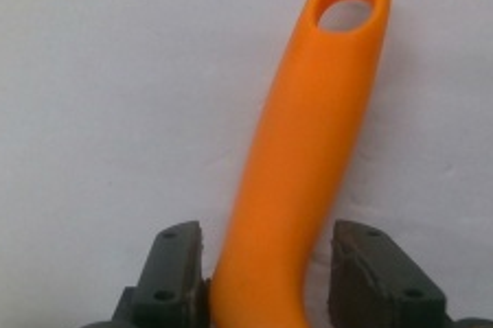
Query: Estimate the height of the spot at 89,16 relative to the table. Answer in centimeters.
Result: Approximately 0.0 centimeters.
